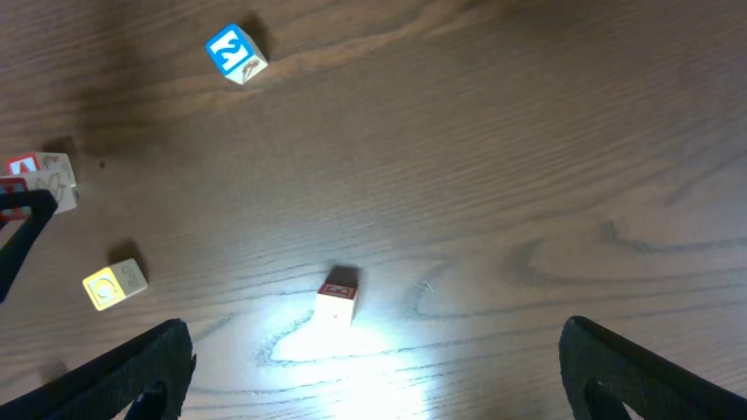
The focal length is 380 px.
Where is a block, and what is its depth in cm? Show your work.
Pixel: (235, 53)
Opposite edges: (219, 67), (252, 42)
Span in the image = √((252 - 219)² + (67 - 42)²) = 41 px
Actual span ≈ 3.2 cm
Distance = focal length × actual span / span in the image = 380 × 3.2 / 41 = 29.7 cm
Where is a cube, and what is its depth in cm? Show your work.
Pixel: (335, 296)
Opposite edges: (331, 324), (339, 284)
Span in the image = √((339 - 331)² + (324 - 284)²) = 41 px
Actual span ≈ 3.3 cm
Distance = focal length × actual span / span in the image = 380 × 3.3 / 41 = 30.6 cm
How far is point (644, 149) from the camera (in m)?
0.293
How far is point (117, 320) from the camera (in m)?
0.350
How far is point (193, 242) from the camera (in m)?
0.335
